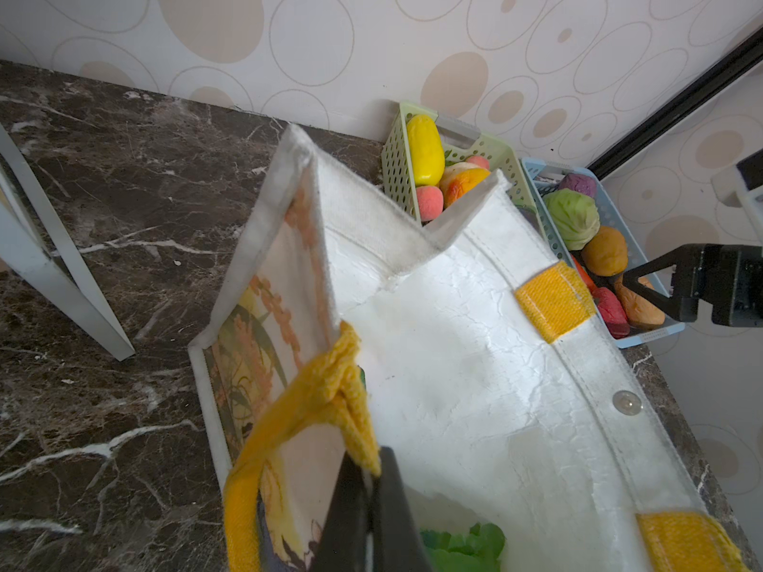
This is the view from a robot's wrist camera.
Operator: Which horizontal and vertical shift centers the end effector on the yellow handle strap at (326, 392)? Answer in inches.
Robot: 0.4 inches left / 1.1 inches up.
